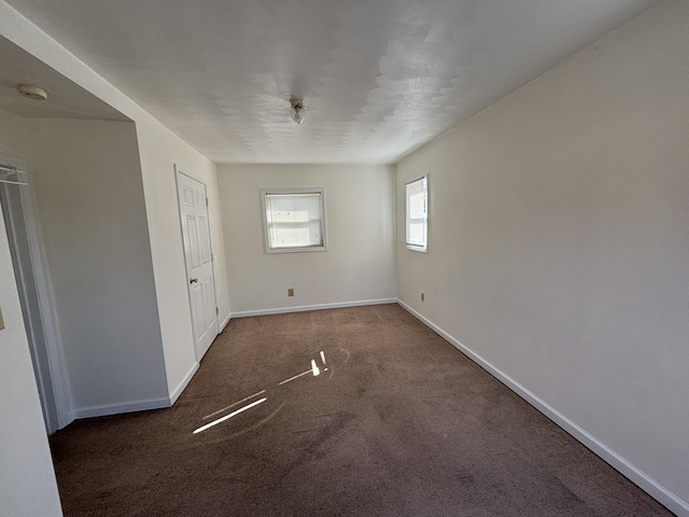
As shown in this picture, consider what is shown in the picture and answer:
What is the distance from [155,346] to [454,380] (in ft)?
8.24

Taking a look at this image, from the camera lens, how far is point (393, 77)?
5.76 ft

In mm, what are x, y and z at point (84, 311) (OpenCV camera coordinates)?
(-1917, 393, 2031)

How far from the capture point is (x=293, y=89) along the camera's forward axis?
73.6 inches

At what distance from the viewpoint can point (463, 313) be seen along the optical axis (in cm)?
292

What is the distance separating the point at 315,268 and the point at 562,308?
3.29 m

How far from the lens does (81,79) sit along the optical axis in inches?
58.3

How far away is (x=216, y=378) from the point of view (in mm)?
2646

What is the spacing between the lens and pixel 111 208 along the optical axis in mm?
1986

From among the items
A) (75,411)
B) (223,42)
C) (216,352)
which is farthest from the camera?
(216,352)

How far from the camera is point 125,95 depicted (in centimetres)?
186

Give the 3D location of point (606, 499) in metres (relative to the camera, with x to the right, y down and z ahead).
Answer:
(1.31, 1.21, 1.38)

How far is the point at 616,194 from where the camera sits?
1449 mm

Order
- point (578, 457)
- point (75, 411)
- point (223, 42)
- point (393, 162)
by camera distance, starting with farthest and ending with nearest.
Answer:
point (393, 162) → point (75, 411) → point (578, 457) → point (223, 42)

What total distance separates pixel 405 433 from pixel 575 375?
1.15 metres

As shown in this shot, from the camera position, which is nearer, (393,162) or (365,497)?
(365,497)

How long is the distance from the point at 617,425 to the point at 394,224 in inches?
140

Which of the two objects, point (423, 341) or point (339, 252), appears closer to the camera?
point (423, 341)

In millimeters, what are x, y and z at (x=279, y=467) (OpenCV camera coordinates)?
(-387, 1245, 1638)

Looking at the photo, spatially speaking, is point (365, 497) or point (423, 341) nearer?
point (365, 497)

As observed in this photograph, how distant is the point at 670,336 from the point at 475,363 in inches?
63.1

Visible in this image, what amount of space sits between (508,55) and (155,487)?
3.16m

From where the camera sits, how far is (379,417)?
2039 mm
